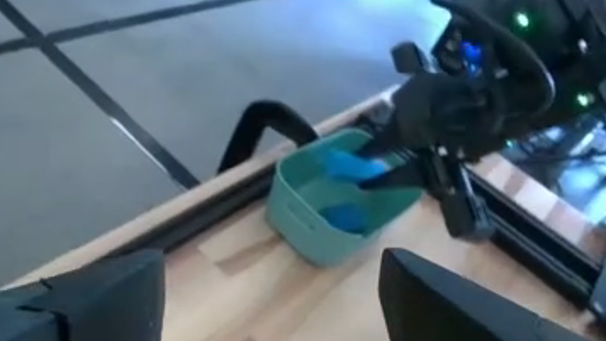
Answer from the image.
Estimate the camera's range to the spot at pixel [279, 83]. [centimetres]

Depth: 249 centimetres.

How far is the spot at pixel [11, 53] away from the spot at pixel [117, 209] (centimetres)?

About 84 centimetres.

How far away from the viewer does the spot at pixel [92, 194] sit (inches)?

The depth is 62 inches.

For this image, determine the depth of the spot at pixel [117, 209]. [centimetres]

Close to 158 centimetres.

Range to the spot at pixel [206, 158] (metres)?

That's 1.92 metres.

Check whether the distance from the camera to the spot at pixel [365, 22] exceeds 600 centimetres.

No

